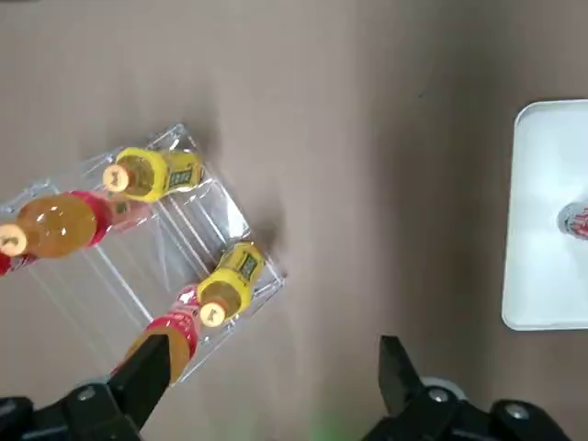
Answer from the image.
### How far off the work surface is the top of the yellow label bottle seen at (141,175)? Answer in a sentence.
The top of the yellow label bottle seen at (141,175) is 0.217 m above the work surface.

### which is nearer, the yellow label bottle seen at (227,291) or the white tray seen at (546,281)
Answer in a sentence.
The nearer to the camera, of the yellow label bottle seen at (227,291) and the white tray seen at (546,281), is the yellow label bottle.

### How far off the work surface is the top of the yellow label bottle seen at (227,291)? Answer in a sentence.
Measured up from the work surface, the highest point of the yellow label bottle seen at (227,291) is at 0.217 m.

